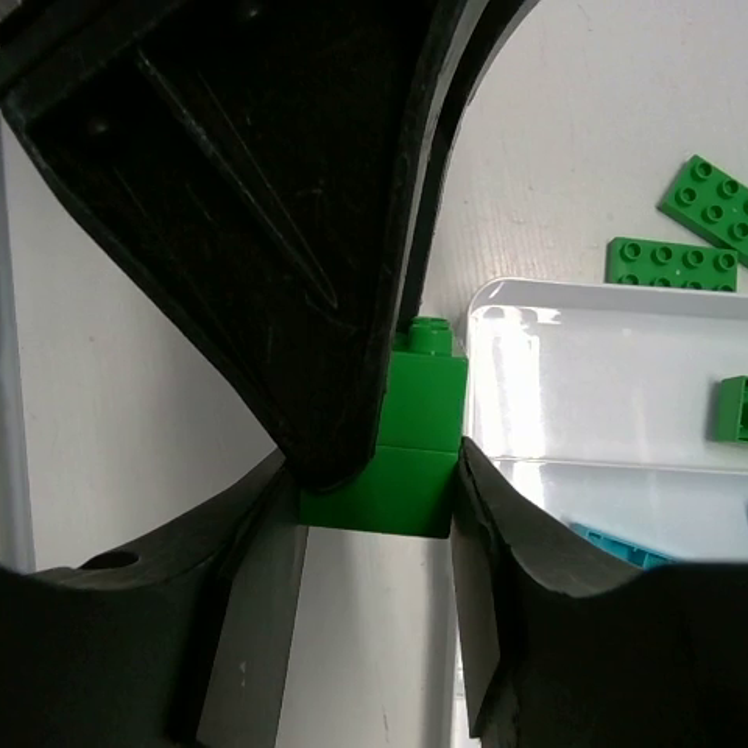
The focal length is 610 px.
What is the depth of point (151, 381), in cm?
30.0
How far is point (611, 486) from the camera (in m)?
0.297
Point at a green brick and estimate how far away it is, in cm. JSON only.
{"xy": [706, 201], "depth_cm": 30.9}
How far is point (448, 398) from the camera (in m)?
0.125
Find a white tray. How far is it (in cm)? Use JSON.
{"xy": [596, 377], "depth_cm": 30.3}
